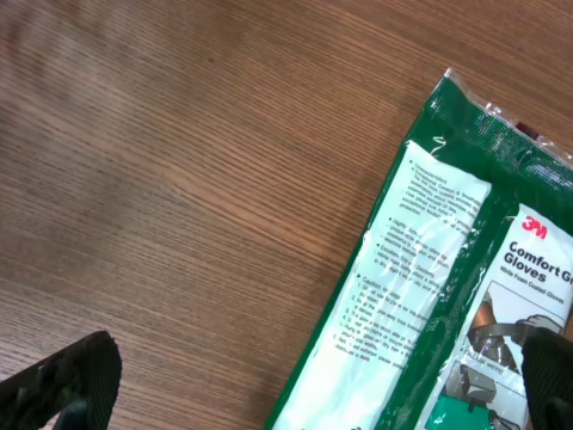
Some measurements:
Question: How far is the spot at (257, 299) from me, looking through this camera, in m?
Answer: 0.202 m.

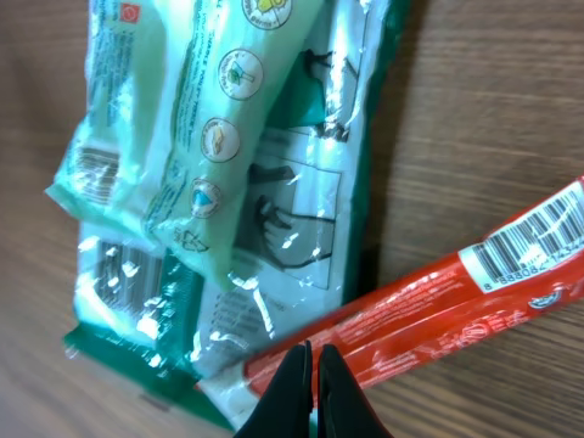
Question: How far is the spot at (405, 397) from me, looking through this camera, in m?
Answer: 0.135 m.

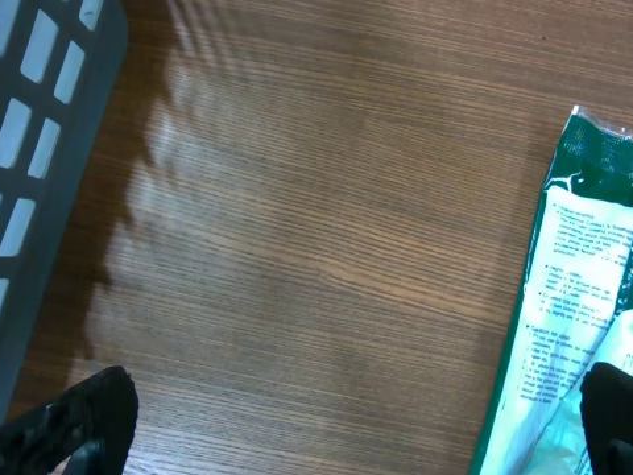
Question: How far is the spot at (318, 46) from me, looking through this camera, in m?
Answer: 0.249 m.

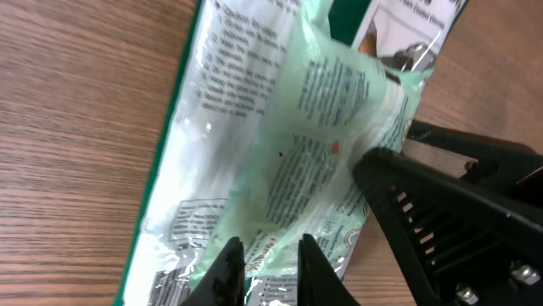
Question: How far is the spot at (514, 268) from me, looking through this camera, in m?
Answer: 0.096 m.

